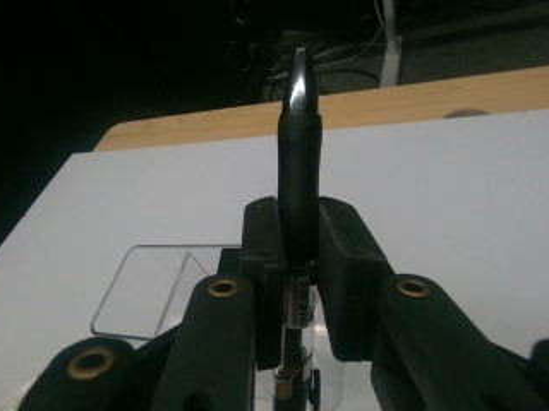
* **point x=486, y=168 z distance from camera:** 32.6 cm
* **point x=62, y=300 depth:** 37.3 cm
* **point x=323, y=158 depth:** 39.6 cm
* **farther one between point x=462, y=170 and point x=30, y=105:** point x=30, y=105
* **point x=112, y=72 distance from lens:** 134.6 cm
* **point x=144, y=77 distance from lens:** 148.0 cm
